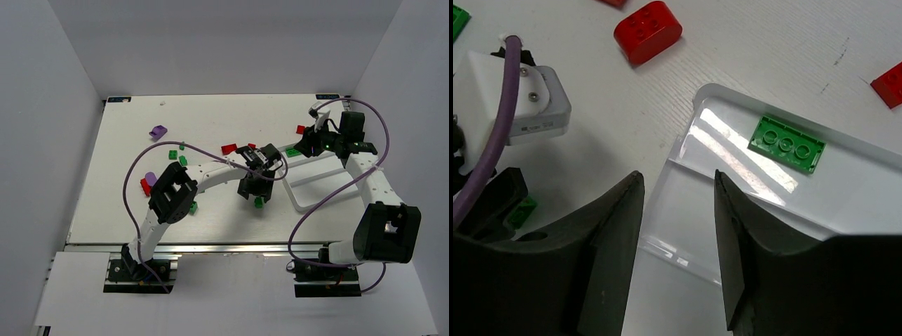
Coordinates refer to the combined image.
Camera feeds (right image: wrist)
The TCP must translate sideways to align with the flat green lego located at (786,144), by 9cm to the right.
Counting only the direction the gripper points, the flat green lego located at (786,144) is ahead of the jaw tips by 11cm.
